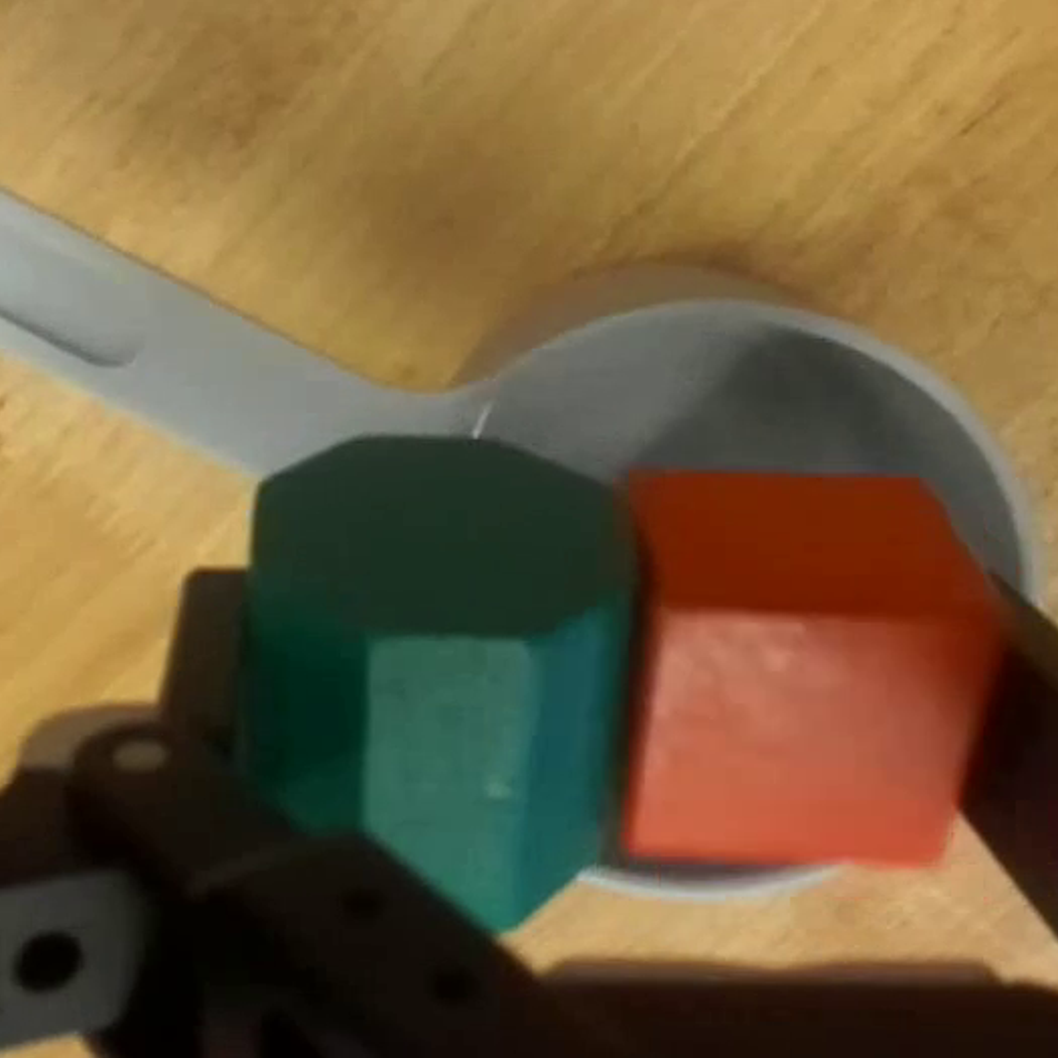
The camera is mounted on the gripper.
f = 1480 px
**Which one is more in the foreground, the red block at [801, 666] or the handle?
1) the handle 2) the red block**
2

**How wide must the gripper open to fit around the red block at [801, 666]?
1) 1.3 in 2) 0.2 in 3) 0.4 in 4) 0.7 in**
1

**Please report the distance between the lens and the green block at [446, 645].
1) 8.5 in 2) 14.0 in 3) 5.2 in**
3

